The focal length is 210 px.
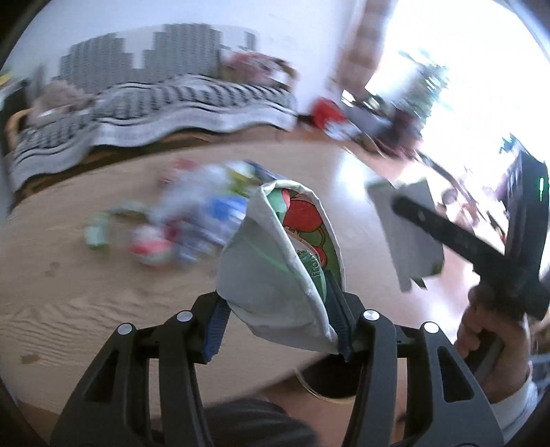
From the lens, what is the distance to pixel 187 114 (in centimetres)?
83.8

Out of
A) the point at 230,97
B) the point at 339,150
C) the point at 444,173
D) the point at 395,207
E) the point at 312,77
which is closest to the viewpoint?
the point at 395,207

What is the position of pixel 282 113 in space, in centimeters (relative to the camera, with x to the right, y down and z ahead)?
(3.7, -63.8, 112.6)

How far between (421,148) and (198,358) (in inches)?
145.76

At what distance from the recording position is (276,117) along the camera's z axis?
1129 mm

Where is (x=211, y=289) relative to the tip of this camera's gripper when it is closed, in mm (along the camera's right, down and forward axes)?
(-92, 60, 151)

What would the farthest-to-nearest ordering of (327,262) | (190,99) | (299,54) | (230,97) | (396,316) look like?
1. (299,54)
2. (230,97)
3. (190,99)
4. (396,316)
5. (327,262)

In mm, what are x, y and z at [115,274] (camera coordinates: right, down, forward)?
(-249, 80, 251)

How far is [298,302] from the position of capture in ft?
0.26

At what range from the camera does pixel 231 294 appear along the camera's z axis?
90 millimetres

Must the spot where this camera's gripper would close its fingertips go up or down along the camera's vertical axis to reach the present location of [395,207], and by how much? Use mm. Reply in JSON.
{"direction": "up", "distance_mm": 49}

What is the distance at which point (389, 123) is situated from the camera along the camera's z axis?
217.8cm

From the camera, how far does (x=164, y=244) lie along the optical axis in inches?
10.92

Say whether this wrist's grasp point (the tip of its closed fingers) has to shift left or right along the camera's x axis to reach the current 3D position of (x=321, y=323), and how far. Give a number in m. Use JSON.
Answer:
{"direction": "right", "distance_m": 0.019}

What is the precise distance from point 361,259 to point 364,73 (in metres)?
2.40

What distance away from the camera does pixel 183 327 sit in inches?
2.76

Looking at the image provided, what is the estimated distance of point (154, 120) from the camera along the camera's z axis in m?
0.76

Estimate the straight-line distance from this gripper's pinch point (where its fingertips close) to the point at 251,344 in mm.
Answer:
166

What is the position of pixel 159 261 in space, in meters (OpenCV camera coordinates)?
(-0.172, 0.058, 0.277)

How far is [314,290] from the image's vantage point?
0.08 metres

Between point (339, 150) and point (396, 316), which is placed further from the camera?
point (339, 150)

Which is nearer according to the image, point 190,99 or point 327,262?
point 327,262

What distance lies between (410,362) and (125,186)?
526mm

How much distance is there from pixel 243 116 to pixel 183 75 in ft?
2.01

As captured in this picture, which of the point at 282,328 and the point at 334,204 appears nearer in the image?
the point at 282,328

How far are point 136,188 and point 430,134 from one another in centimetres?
361.4

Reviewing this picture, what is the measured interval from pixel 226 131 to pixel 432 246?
1.07 metres
